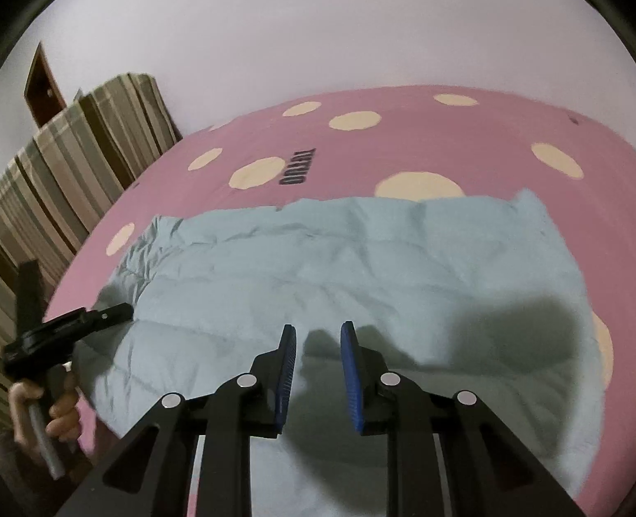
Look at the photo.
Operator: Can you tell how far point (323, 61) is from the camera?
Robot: 570 millimeters
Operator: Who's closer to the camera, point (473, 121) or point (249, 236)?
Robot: Point (249, 236)
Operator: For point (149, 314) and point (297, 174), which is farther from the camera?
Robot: Point (297, 174)
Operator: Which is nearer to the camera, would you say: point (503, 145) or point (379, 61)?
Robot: Point (503, 145)
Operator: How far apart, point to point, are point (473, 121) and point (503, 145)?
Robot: 93 millimeters
